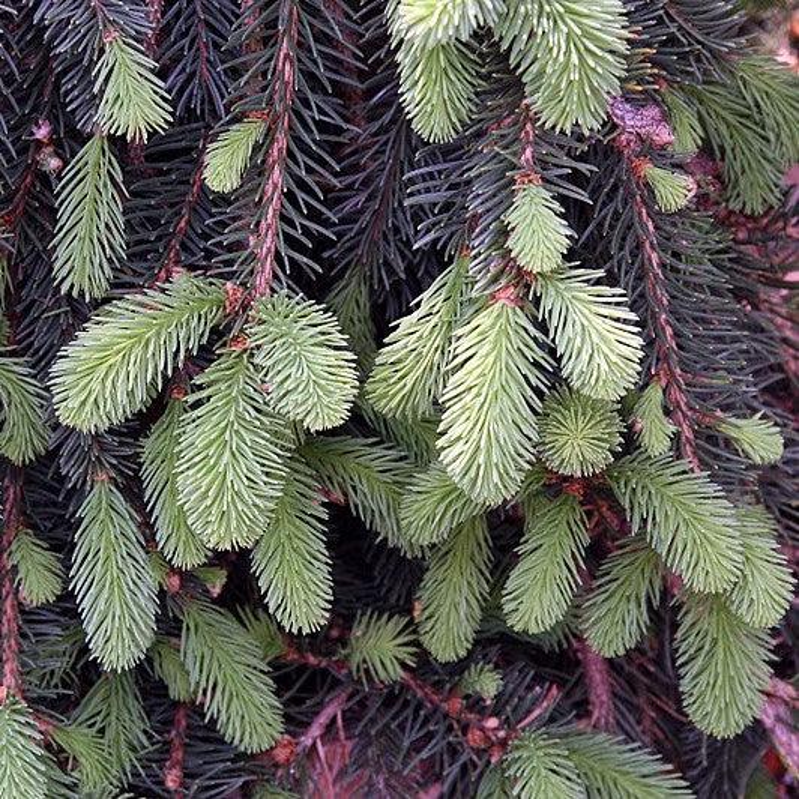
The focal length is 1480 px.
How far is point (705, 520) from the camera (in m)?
0.453
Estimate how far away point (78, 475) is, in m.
0.483
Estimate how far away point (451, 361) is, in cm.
44.3
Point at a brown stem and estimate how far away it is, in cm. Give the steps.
Location: (661, 320)
Edge pixels: (622, 140), (697, 470)
Span in pixels = √((697 - 622)² + (470 - 140)²) = 338 px
True span ≈ 10.9 cm
Distance from the camera = focal length × true span / span in pixels = 1480 × 10.9 / 338 = 47.7 cm
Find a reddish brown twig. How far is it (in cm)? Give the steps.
Location: (177, 753)
Edge pixels: (174, 798), (182, 703)
Span in pixels = √((182 - 174)² + (798 - 703)²) = 95 px
True span ≈ 3.3 cm
Distance from the camera = focal length × true span / span in pixels = 1480 × 3.3 / 95 = 51.4 cm
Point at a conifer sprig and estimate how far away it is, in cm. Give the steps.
Location: (493, 401)
Edge pixels: (481, 500), (505, 298)
Span in pixels = √((505 - 481)² + (500 - 298)²) = 203 px
True span ≈ 5.9 cm
Distance from the camera = focal length × true span / span in pixels = 1480 × 5.9 / 203 = 43.0 cm
